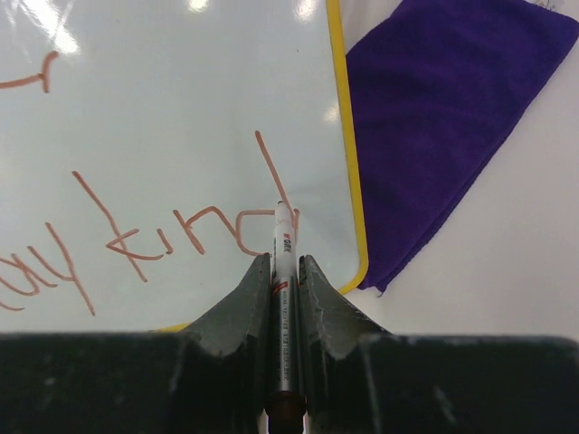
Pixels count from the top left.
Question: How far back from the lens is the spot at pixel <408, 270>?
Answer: 11.2 in

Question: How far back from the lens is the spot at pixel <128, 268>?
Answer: 9.4 in

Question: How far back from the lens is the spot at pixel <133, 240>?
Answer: 9.1 in

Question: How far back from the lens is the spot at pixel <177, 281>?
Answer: 9.8 in

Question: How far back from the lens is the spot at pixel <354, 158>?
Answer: 8.6 in

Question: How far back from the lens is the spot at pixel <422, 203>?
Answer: 11.5 in

